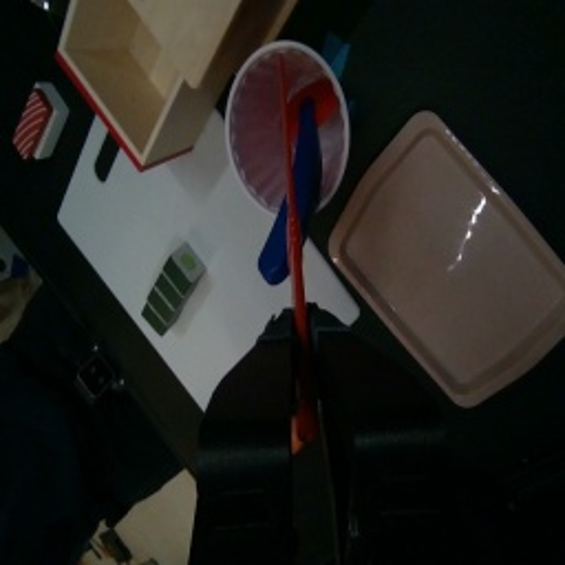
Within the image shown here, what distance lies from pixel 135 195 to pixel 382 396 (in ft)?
1.44

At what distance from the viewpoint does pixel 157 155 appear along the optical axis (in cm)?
33.3

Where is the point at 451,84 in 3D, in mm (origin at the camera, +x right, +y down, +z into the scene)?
(150, -134, 307)

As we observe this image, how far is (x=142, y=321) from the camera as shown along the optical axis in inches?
20.15

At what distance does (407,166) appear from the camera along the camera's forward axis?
0.34m

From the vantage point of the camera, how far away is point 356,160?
35.2cm

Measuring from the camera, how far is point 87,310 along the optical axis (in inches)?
21.39

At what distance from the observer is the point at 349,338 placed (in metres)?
0.11

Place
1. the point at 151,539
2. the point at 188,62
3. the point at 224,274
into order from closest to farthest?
the point at 188,62, the point at 224,274, the point at 151,539

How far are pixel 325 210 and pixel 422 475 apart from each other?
1.042 feet

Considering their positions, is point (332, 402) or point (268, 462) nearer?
point (268, 462)

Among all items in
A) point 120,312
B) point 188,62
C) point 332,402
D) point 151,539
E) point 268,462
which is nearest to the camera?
point 268,462

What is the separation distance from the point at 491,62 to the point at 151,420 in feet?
1.91

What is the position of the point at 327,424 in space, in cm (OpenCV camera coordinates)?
(1.4, 3.5, 11.3)

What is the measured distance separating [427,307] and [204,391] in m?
0.33

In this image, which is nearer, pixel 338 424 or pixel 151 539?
pixel 338 424

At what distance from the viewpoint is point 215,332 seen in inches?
18.69

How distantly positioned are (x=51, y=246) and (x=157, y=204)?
215 mm

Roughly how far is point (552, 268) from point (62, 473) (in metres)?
0.93

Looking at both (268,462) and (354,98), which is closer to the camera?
(268,462)

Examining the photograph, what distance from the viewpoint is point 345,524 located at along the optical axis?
0.10 m

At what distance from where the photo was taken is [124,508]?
2.950 ft

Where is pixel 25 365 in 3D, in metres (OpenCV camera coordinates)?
(-0.626, 0.148, 0.825)
